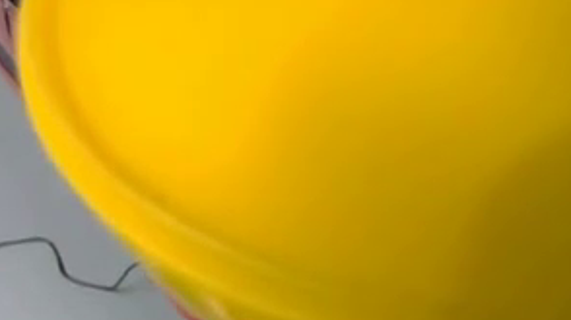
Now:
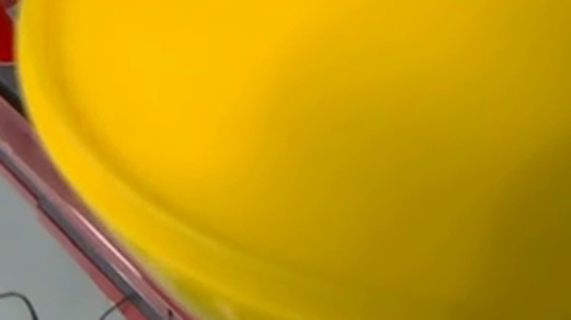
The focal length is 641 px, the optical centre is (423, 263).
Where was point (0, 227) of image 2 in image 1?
[32, 172]
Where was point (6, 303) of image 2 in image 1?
[33, 248]
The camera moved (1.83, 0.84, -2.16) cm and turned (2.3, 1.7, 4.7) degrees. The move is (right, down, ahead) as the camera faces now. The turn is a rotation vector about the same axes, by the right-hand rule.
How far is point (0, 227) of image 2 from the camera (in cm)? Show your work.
In image 1: (32, 172)
Lens distortion: small
With the camera's turn undone = (32, 172) rotated by (-2.3, -1.7, -4.7) degrees = (2, 230)
Disparity in y = 230 − 227 = 3 px, too small to triangulate
Depth by eye ≈ 154.8 cm
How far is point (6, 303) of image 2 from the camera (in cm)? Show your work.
In image 1: (33, 248)
Lens distortion: small
With the camera's turn undone = (33, 248) rotated by (-2.3, -1.7, -4.7) degrees = (7, 307)
Disparity in y = 307 − 303 = 4 px, too small to triangulate
Depth by eye ≈ 146.5 cm
